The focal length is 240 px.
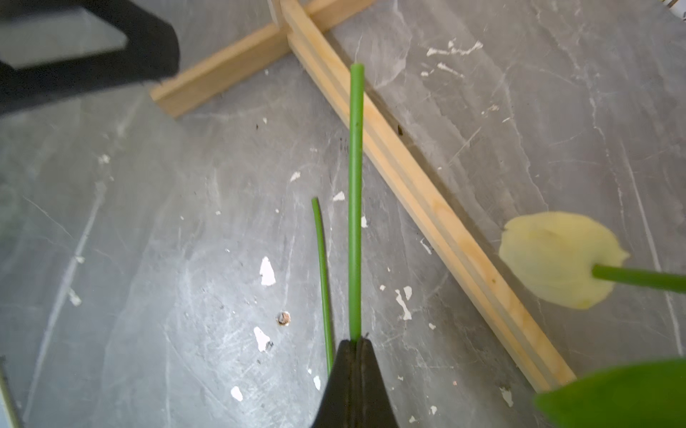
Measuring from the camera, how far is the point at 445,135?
23.1 centimetres

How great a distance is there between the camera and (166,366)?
0.181m

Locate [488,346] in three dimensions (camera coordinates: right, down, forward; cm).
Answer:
(11.0, 9.8, 19.3)

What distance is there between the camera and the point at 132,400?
0.578 feet

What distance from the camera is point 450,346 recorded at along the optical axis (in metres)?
0.192

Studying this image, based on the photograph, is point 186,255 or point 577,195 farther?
point 577,195

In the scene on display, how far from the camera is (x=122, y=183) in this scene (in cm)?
21.0

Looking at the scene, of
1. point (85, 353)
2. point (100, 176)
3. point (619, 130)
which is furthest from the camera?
point (619, 130)

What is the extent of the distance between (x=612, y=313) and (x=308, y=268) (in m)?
0.257

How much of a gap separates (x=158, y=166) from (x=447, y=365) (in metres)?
0.290

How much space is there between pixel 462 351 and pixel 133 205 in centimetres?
29.5

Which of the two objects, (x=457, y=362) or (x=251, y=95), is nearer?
(x=457, y=362)

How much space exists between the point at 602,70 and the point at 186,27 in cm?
43.5

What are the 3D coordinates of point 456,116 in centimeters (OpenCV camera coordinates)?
(10.3, -9.0, 23.6)

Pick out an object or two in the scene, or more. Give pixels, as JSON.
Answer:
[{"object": "green stem", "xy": [354, 204]}]

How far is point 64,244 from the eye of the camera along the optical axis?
197mm

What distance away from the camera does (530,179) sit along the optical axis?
0.225 m

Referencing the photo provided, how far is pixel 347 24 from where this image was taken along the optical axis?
0.834 feet
